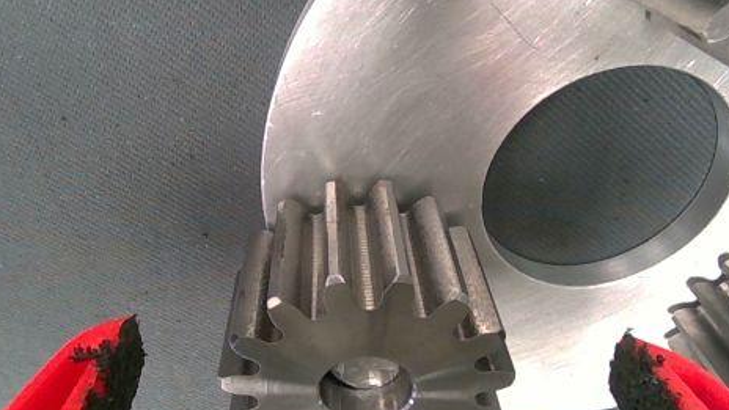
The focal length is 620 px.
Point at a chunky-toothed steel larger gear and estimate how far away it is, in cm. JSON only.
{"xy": [365, 347], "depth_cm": 9.6}
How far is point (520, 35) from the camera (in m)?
0.099
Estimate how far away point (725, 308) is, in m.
0.126
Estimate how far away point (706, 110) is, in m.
0.120
